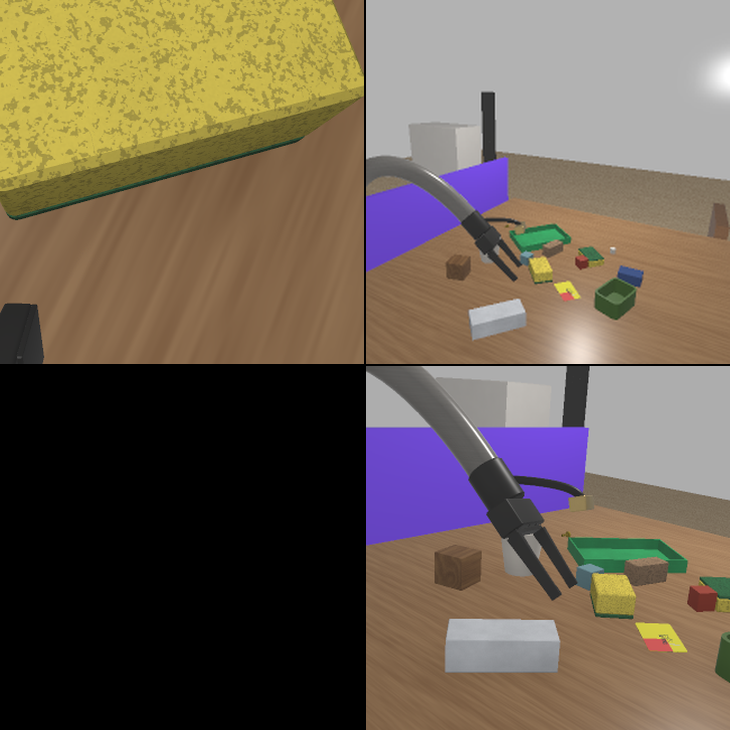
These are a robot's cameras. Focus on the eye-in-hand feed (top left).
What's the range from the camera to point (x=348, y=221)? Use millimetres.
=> around 161 mm
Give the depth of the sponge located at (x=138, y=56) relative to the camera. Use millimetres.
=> around 114 mm
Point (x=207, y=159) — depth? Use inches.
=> around 5.6 in
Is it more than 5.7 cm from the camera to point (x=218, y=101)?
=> yes
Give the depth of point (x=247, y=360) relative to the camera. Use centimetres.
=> around 14.4 cm
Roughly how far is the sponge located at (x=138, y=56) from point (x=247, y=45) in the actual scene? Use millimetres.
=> around 26 mm
